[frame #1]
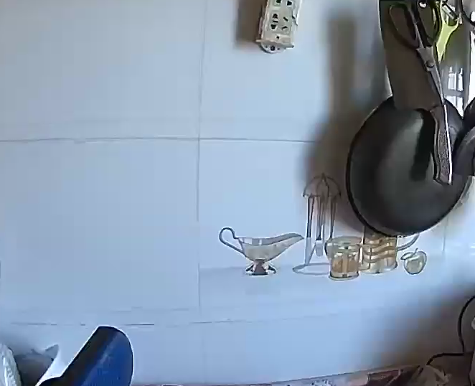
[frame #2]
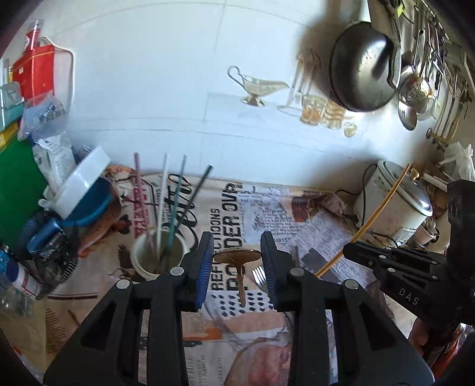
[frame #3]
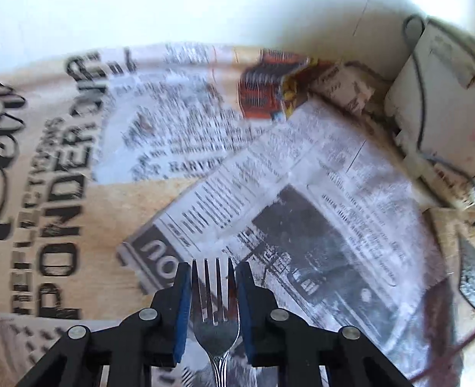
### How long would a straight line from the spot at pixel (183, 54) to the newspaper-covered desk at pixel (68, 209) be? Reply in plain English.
Best guess: 7.6 inches.

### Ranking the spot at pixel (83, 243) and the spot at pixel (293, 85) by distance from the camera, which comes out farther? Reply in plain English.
I think the spot at pixel (293, 85).

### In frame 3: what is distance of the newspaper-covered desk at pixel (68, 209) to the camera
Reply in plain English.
Roughly 6.2 inches from the viewpoint.

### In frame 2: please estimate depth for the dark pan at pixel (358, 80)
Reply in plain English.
About 10.2 inches from the camera.

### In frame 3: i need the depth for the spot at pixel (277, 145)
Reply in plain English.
Roughly 9.3 inches from the viewpoint.

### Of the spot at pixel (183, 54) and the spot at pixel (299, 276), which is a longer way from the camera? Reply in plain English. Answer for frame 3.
The spot at pixel (183, 54), by depth.

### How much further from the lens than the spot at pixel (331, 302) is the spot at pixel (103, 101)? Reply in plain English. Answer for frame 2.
Approximately 9.2 inches.

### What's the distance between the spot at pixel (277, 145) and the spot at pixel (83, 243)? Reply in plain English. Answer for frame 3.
I get 7.8 inches.

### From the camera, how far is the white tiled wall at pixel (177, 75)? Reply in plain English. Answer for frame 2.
Estimated at 11.8 inches.

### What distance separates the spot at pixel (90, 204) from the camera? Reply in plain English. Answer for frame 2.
Maybe 12.0 inches.

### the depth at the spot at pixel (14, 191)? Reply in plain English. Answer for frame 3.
Roughly 6.0 inches.

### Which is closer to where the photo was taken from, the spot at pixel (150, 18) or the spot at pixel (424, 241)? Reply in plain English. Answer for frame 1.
the spot at pixel (150, 18)

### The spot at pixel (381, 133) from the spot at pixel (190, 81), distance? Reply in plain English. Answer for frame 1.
Around 11.6 inches.

